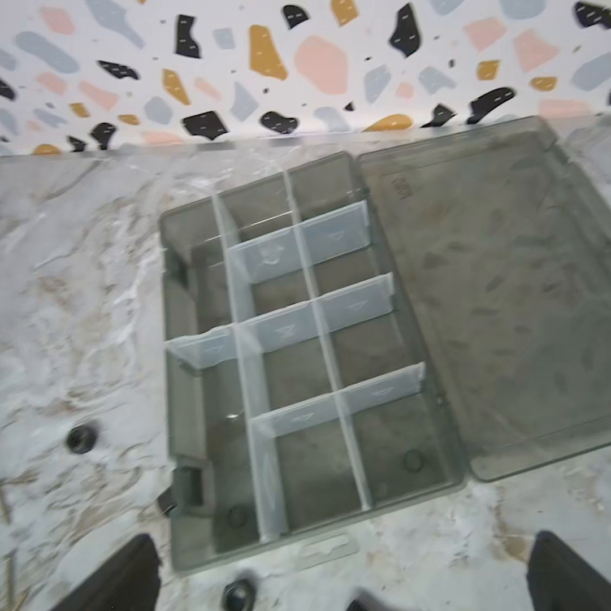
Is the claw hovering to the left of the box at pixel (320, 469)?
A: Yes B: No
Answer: B: No
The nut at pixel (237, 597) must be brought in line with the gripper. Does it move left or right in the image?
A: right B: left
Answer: A: right
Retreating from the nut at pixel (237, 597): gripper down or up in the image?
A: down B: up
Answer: B: up
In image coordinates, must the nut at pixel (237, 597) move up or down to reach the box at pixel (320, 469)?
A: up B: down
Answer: A: up
